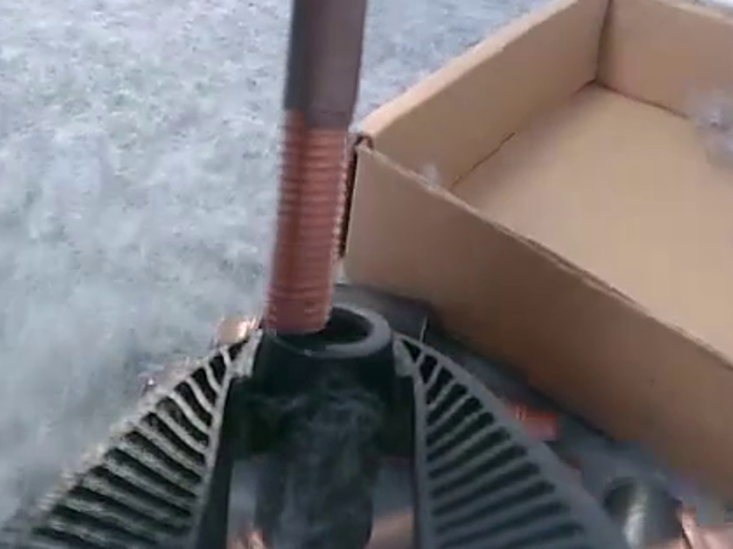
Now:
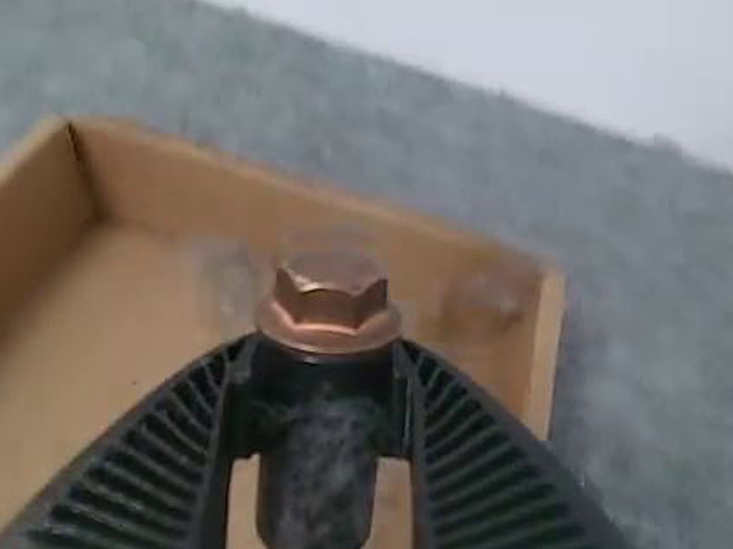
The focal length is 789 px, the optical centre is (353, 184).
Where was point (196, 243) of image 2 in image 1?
[680, 121]
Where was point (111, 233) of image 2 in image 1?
[607, 94]
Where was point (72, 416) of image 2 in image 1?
[586, 201]
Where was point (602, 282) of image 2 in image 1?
out of view
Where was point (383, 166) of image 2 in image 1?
out of view
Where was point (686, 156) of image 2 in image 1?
out of view
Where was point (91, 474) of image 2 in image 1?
on the gripper
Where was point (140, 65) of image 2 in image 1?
hidden
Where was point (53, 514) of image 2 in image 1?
on the gripper
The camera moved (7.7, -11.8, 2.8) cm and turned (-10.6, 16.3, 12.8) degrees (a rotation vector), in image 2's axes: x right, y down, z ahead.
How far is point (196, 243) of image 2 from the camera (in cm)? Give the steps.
In image 1: (680, 121)
Lens distortion: small
With the camera's turn undone = (680, 121) rotated by (10.6, -16.3, -12.8) degrees = (411, -65)
Disparity in y = -65 - 243 = -308 px
Pixels from centre = -65 - 184 = -249 px
Depth = (focal length · move down - pixels from centre · move ahead) / disparity = (789 · (-11.8) - (-249) · 2.8) / (-308) = (-9310.2 - (-697.2)) / (-308) = -8613 / (-308) = 28.0 cm
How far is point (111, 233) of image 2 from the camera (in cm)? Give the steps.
In image 1: (607, 94)
Lens distortion: small
With the camera's turn undone = (607, 94) rotated by (10.6, -16.3, -12.8) degrees = (339, -81)
Disparity in y = -81 - 233 = -314 px
Pixels from centre = -81 - 184 = -265 px
Depth = (focal length · move down - pixels from centre · move ahead) / disparity = (789 · (-11.8) - (-265) · 2.8) / (-314) = (-9310.2 - (-742)) / (-314) = -8568.2 / (-314) = 27.3 cm
